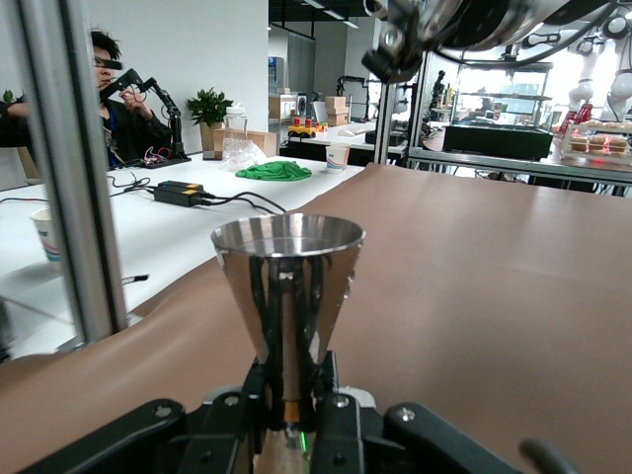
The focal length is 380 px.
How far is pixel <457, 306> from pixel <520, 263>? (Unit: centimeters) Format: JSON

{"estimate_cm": 22.7}

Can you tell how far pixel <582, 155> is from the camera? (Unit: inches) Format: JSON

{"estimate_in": 74.2}

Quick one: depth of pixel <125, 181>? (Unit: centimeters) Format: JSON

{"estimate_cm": 107.3}

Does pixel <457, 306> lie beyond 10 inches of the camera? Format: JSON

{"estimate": true}

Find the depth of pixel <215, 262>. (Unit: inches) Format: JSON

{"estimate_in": 23.6}

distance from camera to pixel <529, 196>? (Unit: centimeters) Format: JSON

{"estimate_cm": 113.0}

